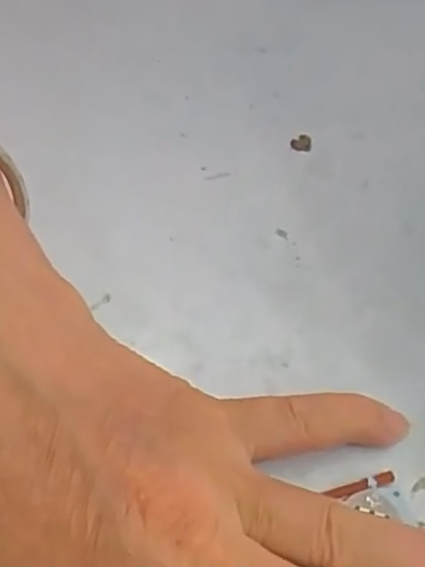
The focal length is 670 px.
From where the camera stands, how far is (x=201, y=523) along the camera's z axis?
15.4cm

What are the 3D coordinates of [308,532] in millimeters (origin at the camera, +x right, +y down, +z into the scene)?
(24, 63, 166)

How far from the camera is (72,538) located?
143mm

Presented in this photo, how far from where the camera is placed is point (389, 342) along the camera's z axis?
0.238 metres

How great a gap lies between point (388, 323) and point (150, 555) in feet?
0.430

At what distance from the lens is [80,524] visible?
144mm

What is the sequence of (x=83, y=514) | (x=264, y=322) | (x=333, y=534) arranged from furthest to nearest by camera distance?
1. (x=264, y=322)
2. (x=333, y=534)
3. (x=83, y=514)

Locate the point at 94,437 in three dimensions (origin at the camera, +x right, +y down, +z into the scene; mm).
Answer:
(-28, 36, 155)

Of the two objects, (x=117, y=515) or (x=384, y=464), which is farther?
(x=384, y=464)

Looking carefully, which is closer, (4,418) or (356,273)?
(4,418)

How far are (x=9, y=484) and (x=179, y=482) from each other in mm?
39

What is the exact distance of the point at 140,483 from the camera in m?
0.154

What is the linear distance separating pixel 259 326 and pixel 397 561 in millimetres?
89

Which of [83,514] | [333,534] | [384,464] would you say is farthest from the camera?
[384,464]

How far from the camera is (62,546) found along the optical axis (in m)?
0.142

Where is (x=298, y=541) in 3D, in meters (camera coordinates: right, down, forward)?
(0.022, 0.065, 0.164)

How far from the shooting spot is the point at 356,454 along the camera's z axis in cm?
20.3

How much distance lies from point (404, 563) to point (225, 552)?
0.050 m

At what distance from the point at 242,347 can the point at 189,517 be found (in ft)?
0.258

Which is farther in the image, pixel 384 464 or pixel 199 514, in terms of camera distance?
pixel 384 464

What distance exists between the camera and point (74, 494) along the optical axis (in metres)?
0.147

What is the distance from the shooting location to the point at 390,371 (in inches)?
8.93

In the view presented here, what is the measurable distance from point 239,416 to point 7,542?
0.072 m
